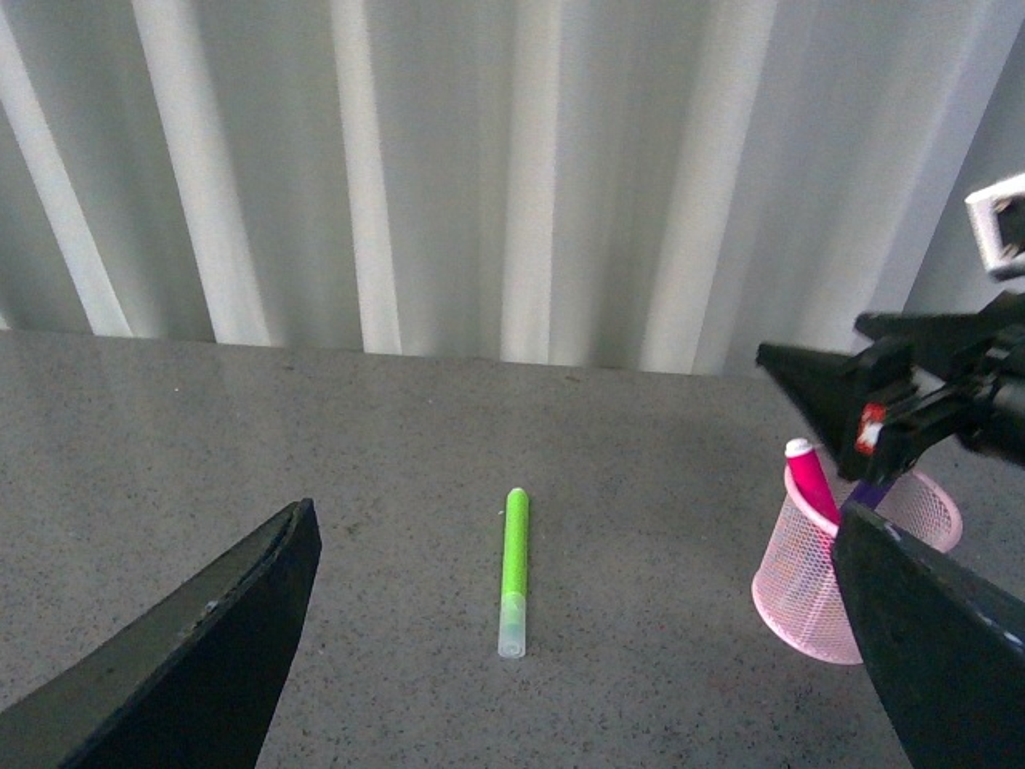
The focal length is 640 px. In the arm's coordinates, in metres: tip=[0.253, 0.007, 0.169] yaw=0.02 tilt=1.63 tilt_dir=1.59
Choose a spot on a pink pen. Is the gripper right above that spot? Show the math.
Pink pen: at (803, 460)
Where the gripper would land: below the picture
Error right in the picture ≈ 0.165 m
Error up in the picture ≈ 0.229 m
Picture right, in the arm's axes = (cos(yaw), sin(yaw)) = (cos(0.02), sin(0.02)) = (1.000, 0.020)
Picture up, in the arm's axes = (-sin(yaw), cos(yaw)) = (-0.020, 1.000)
Move = error right · picture right + error up · picture up = 0.165 · (1.000, 0.020) + 0.229 · (-0.020, 1.000) = (0.160, 0.232) m
Goal = tip + move = (0.253, 0.007) + (0.160, 0.232) = (0.413, 0.239) m
Distance to move = √(0.160² + 0.232²) = 0.282 m
Lined up (within 0.02 m)? 0.282 ≥ 0.02, so no
